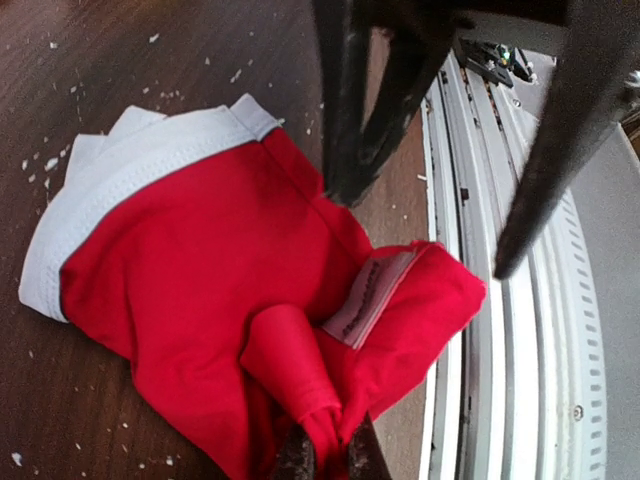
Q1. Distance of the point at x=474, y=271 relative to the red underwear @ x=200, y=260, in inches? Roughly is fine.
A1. ~6 inches

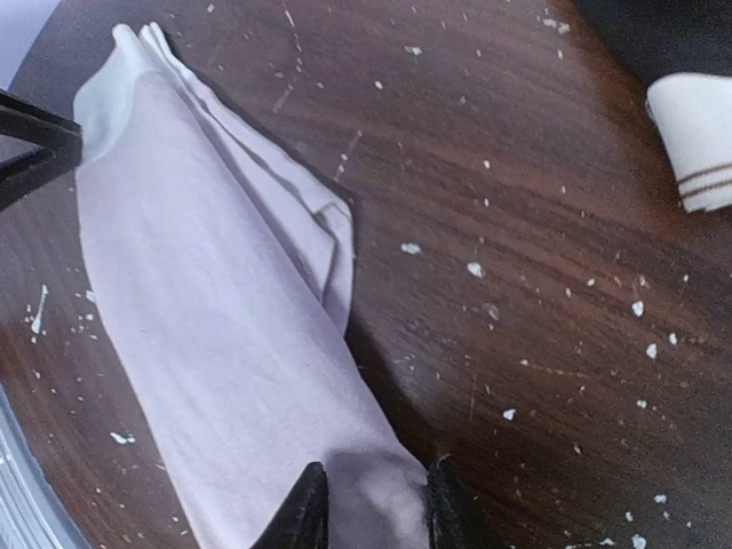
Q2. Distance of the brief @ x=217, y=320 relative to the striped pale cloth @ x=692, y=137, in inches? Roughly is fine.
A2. ~6 inches

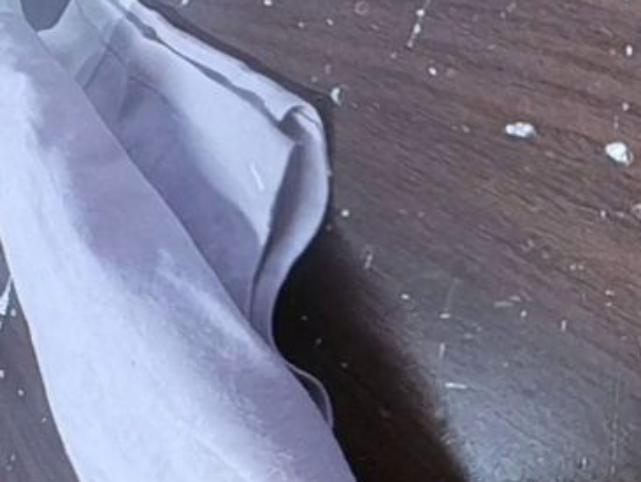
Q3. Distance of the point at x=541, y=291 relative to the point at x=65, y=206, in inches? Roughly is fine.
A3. ~4 inches

